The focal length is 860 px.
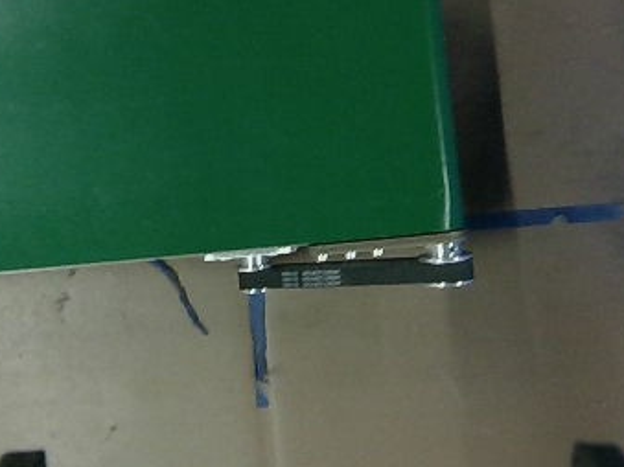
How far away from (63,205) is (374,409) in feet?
0.720

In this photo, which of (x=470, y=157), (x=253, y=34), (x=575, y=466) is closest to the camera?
(x=575, y=466)

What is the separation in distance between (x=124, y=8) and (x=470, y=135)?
0.687ft

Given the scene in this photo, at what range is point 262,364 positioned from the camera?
518 mm

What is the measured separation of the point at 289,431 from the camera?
0.523 m

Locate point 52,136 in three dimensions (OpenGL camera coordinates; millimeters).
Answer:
(-134, 50, -432)

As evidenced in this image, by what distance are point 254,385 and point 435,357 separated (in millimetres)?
107

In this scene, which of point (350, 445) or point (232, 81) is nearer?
point (232, 81)

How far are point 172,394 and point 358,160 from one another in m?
0.193

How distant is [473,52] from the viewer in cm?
49.4

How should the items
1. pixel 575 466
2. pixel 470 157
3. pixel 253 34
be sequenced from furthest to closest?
pixel 470 157, pixel 253 34, pixel 575 466

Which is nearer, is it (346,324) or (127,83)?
(127,83)

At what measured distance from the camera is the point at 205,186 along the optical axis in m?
0.435

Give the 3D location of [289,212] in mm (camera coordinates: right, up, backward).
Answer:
(-11, 11, -435)

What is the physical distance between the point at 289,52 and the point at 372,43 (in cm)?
4.2

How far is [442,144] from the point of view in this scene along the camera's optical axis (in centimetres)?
43.1

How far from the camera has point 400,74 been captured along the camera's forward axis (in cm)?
42.8

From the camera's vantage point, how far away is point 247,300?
51.4 centimetres

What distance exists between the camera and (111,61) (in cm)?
42.8

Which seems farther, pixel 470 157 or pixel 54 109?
pixel 470 157

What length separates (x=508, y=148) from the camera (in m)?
0.501

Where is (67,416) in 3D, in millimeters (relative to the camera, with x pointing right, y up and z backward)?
(-149, -111, -523)

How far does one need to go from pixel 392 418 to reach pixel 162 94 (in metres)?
0.236
